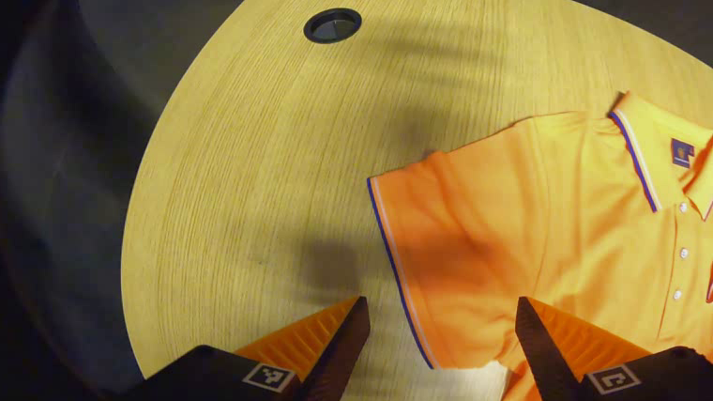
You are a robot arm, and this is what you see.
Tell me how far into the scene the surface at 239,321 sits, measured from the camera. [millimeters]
I'd estimate 206 mm.
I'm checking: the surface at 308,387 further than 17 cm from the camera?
no
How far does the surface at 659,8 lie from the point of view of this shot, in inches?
About 5.7 in.
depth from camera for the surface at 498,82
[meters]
The depth is 0.205 m.
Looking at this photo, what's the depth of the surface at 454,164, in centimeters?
It's about 19.7 cm away.
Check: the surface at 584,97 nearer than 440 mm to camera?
yes
